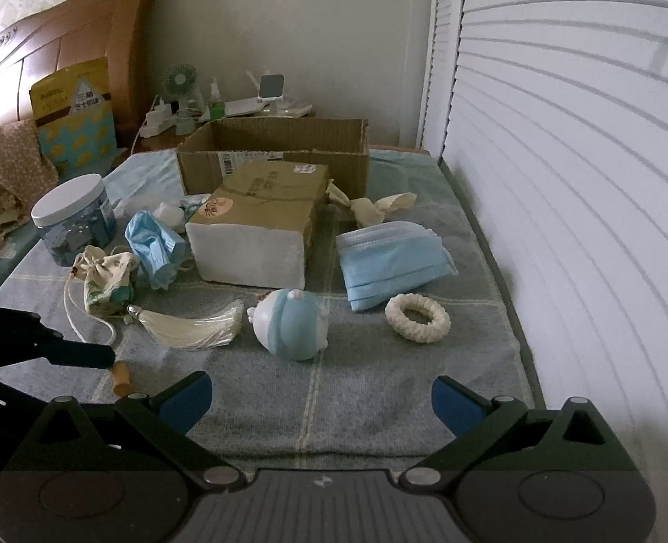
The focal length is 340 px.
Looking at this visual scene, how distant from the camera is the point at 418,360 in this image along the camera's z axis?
0.726 feet

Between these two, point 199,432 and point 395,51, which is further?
point 395,51

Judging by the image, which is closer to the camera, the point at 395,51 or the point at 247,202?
the point at 247,202

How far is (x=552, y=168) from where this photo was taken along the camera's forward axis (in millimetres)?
223

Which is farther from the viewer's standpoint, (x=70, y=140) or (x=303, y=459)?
(x=70, y=140)

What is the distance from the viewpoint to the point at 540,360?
8.72 inches

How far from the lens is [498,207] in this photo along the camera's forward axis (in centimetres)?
33.5

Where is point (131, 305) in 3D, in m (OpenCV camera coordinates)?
(-0.156, 0.023, 0.230)

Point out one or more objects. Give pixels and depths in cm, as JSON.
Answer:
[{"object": "blue plush toy", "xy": [291, 325], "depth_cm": 19.8}]

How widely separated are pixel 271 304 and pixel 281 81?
2.513ft

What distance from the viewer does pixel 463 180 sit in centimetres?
45.3

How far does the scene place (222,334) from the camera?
0.221m

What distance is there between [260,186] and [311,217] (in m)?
0.059

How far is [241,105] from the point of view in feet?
2.971

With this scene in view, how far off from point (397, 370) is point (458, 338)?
57mm

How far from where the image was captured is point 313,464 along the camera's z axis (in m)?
0.163

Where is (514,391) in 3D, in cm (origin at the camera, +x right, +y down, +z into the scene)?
(12.5, 8.0, 20.0)

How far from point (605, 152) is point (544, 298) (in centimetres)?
12.3
